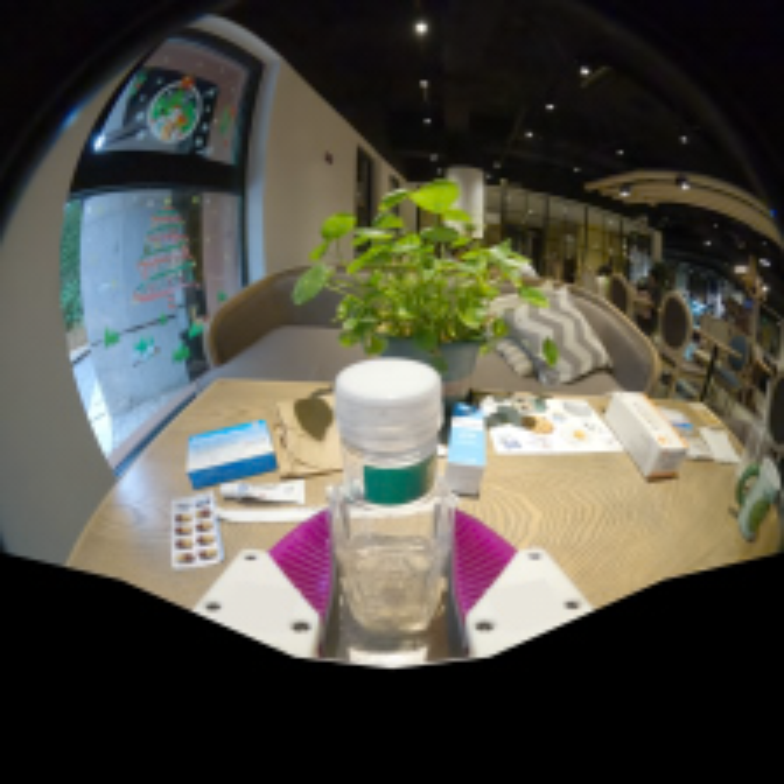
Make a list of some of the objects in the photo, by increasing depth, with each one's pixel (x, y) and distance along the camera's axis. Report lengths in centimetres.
1. pill blister pack: [194, 519], 23.2 cm
2. blue medicine box: [467, 449], 28.7 cm
3. blue medicine box: [246, 449], 29.2 cm
4. green potted plant: [428, 295], 31.5 cm
5. brown paper bag: [306, 428], 32.8 cm
6. white printed paper: [575, 425], 39.7 cm
7. zigzag patterned pillow: [579, 348], 104.2 cm
8. beige sofa: [257, 334], 120.7 cm
9. chair: [621, 292], 213.1 cm

